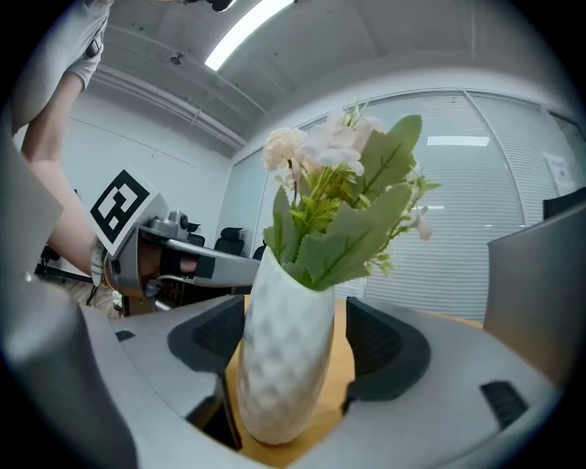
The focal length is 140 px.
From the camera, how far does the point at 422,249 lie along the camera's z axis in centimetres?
58.8

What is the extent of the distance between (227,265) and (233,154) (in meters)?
3.050

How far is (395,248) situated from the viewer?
0.682 metres

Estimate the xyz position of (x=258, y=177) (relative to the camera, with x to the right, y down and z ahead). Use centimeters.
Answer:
(-46.3, -69.5, 167.4)

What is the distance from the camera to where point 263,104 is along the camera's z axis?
2046mm

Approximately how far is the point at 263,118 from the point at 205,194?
1735 mm

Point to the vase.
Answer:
(283, 356)

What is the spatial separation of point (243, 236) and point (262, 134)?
1.675 m

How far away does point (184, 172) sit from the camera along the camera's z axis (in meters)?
1.850

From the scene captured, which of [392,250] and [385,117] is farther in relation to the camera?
[385,117]

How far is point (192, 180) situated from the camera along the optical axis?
6.394 feet

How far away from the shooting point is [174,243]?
0.096m

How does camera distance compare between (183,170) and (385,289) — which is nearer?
(385,289)

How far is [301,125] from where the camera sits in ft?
4.530

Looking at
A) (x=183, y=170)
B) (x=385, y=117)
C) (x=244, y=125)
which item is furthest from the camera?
(x=244, y=125)

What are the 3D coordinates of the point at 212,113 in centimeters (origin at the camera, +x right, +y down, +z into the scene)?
(-150.7, -217.8, 184.6)

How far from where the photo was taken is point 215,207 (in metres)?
2.175

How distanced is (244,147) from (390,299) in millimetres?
2846
